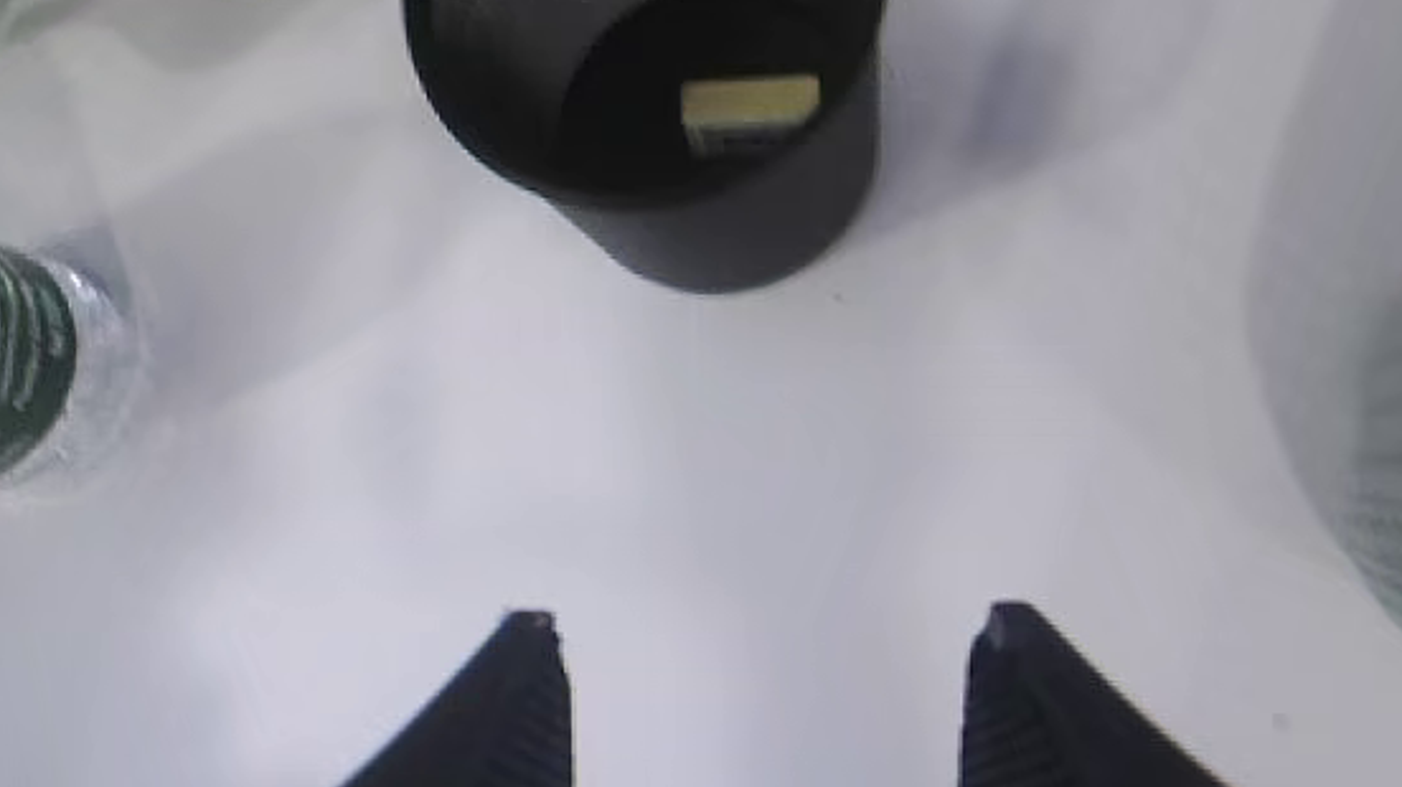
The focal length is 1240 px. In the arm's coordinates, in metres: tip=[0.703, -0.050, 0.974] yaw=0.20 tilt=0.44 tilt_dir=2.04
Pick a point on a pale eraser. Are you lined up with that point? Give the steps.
Pale eraser: pixel (753, 105)
Going straight down, the gripper lands at: (836, 486)
Offset right in the image: about -0.017 m
Offset up in the image: about 0.087 m
Image right, in the arm's axes = (cos(yaw), sin(yaw)) = (cos(0.20), sin(0.20)) = (0.980, 0.199)
Image up, in the arm's axes = (-sin(yaw), cos(yaw)) = (-0.199, 0.980)
Move = offset right * image right + offset up * image up = -0.017 * (0.980, 0.199) + 0.087 * (-0.199, 0.980) = (-0.034, 0.082) m
Goal = tip + move = (0.703, -0.050) + (-0.034, 0.082) = (0.669, 0.032) m
Distance to move = sqrt((-0.034)^2 + 0.082^2) = 0.089 m
Lined up (within 0.02 m)? 0.089 >= 0.02, so no
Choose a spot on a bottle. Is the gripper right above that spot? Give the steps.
Bottle: pixel (16, 341)
Going straight down, the gripper lands at: (836, 486)
Offset right in the image: about -0.174 m
Offset up in the image: about 0.035 m
Image right, in the arm's axes = (cos(yaw), sin(yaw)) = (cos(0.20), sin(0.20)) = (0.980, 0.199)
Image up, in the arm's axes = (-sin(yaw), cos(yaw)) = (-0.199, 0.980)
Move = offset right * image right + offset up * image up = -0.174 * (0.980, 0.199) + 0.035 * (-0.199, 0.980) = (-0.177, 0.000) m
Goal = tip + move = (0.703, -0.050) + (-0.177, 0.000) = (0.526, -0.050) m
Distance to move = sqrt((-0.177)^2 + 0.000^2) = 0.177 m
Lined up (within 0.02 m)? 0.177 >= 0.02, so no
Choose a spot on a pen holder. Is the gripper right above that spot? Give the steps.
Pen holder: pixel (643, 49)
Going straight down, the gripper lands at: (836, 486)
Offset right in the image: about -0.047 m
Offset up in the image: about 0.107 m
Image right, in the arm's axes = (cos(yaw), sin(yaw)) = (cos(0.20), sin(0.20)) = (0.980, 0.199)
Image up, in the arm's axes = (-sin(yaw), cos(yaw)) = (-0.199, 0.980)
Move = offset right * image right + offset up * image up = -0.047 * (0.980, 0.199) + 0.107 * (-0.199, 0.980) = (-0.067, 0.096) m
Goal = tip + move = (0.703, -0.050) + (-0.067, 0.096) = (0.636, 0.046) m
Distance to move = sqrt((-0.067)^2 + 0.096^2) = 0.117 m
Lined up (within 0.02 m)? 0.117 >= 0.02, so no
